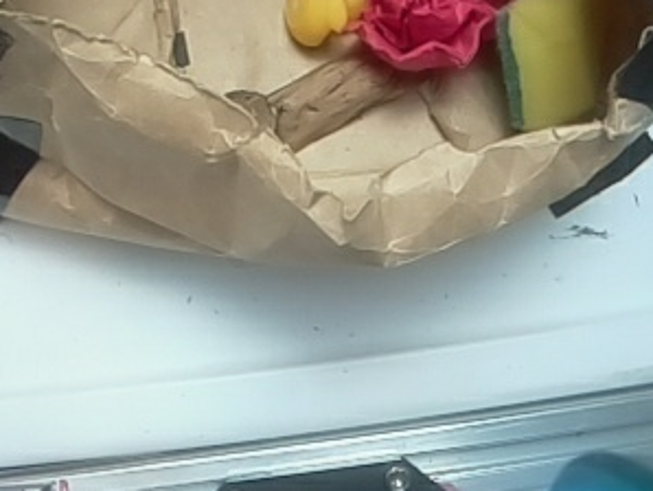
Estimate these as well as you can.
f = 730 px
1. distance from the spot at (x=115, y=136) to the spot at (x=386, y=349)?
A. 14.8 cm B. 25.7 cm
A
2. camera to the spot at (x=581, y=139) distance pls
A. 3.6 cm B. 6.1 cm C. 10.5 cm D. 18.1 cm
D
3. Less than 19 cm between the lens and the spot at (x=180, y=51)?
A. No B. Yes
A
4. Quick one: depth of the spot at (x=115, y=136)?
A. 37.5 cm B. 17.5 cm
B
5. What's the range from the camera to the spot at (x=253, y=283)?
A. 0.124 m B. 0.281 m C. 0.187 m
B
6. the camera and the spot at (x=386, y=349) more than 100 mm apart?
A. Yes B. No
A
